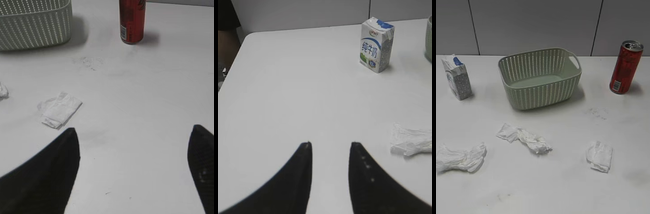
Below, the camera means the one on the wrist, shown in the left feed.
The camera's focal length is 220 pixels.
Work out how far the basket @ (34, 24) is from the camera's viewpoint. Use centimetres. Answer in a sentence.

Along the camera's viewing axis, the basket @ (34, 24) is 43.1 centimetres out.

Sideways, where's the basket @ (34, 24) compared to the fingertips? Use centimetres. Answer in a sentence.

Laterally, the basket @ (34, 24) lies away from the gripper tips by 18.9 centimetres left.

For the hand to aim right at the basket @ (34, 24), up or down according to its camera? Answer in a sentence.

In my own camera frame, to point at the basket @ (34, 24) I have to go up.

